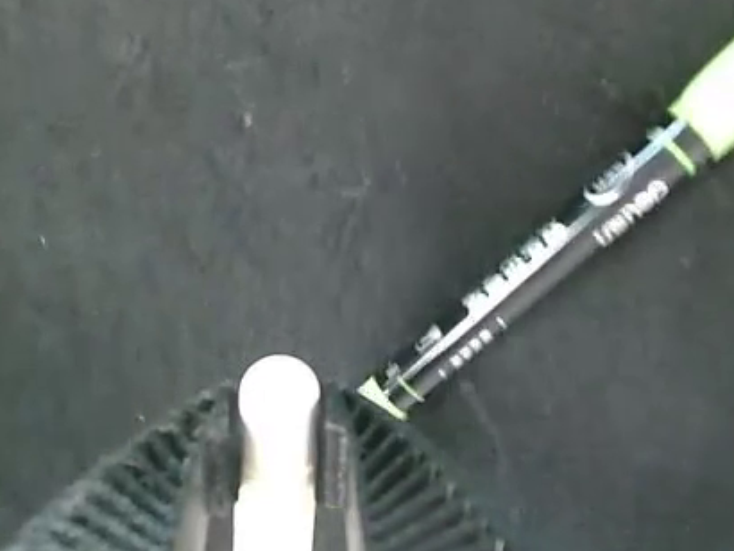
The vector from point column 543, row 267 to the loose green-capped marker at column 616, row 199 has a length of 2 centimeters.
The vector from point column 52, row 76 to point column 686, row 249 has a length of 13 centimeters.
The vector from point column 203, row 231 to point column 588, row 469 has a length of 10 centimeters.
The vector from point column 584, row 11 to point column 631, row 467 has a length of 9 centimeters.
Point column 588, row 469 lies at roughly 18 centimeters from the camera.
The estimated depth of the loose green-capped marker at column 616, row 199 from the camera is 16 centimeters.
